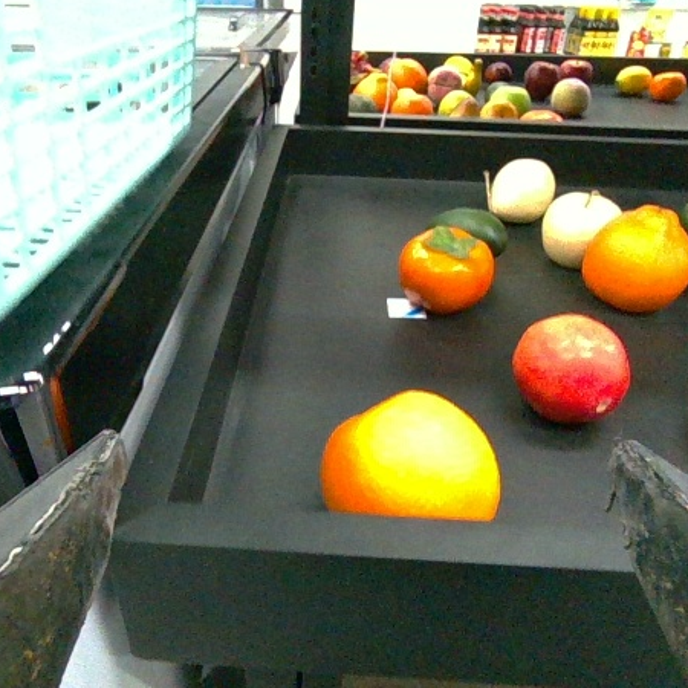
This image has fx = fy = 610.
What move do the gripper fingers need, in their own frame, to reach the turquoise plastic lattice basket at (8, 123)? Use a full sentence.

The three-part move needed to put the fingertips on the turquoise plastic lattice basket at (8, 123) is 11.1 centimetres to the left, 2.7 centimetres up and 13.4 centimetres forward.

